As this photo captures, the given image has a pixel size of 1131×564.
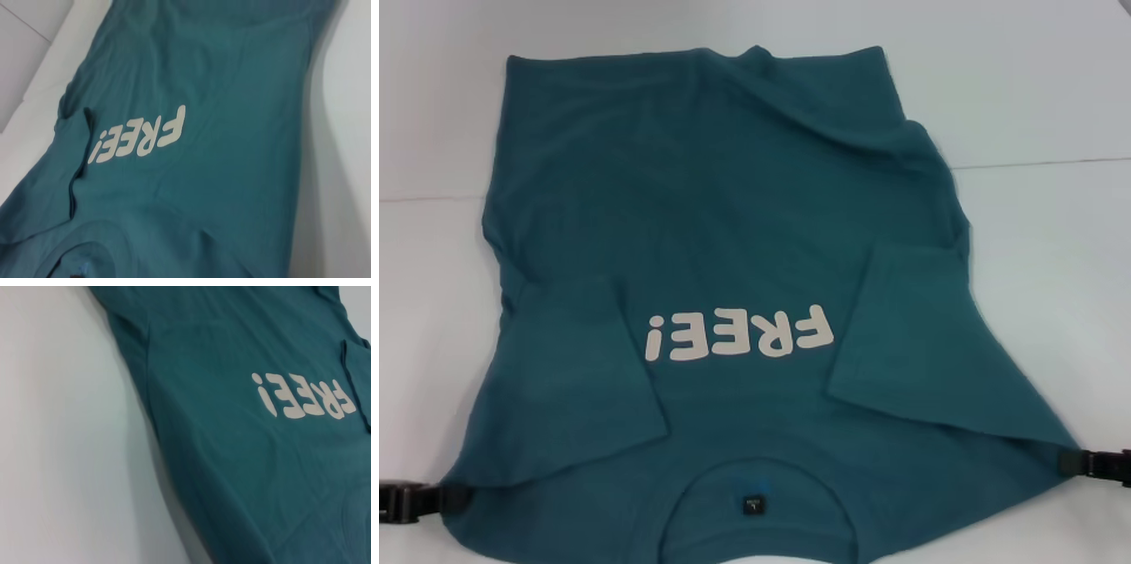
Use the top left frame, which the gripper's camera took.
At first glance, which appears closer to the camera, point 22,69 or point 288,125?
point 288,125

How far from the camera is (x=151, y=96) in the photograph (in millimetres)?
451

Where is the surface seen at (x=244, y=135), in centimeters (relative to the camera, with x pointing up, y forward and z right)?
(0.5, 30.3, 4.9)

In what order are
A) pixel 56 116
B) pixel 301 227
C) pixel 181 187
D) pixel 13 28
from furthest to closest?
1. pixel 13 28
2. pixel 56 116
3. pixel 181 187
4. pixel 301 227

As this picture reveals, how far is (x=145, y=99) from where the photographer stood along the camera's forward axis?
45.8 centimetres

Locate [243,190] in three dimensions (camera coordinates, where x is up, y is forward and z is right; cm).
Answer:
(-4.0, 27.6, 4.3)

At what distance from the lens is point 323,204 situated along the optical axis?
23.9 cm

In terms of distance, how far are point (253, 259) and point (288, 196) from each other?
50 mm

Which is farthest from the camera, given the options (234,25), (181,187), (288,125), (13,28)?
(13,28)

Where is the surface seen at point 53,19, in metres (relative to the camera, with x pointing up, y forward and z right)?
(0.356, 1.045, -0.399)

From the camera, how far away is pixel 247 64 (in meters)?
0.346

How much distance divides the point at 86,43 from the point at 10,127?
0.285 m

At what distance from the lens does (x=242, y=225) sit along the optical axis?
0.860 ft

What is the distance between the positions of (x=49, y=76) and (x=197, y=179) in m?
0.669

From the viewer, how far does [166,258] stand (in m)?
0.289

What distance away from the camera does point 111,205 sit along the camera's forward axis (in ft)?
1.276

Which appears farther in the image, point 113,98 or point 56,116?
point 56,116

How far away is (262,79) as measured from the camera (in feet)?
1.053

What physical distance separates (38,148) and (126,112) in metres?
0.266

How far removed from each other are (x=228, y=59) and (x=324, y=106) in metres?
0.136

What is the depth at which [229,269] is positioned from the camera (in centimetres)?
25.2

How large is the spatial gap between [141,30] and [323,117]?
15.57 inches

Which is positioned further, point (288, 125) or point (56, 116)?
point (56, 116)
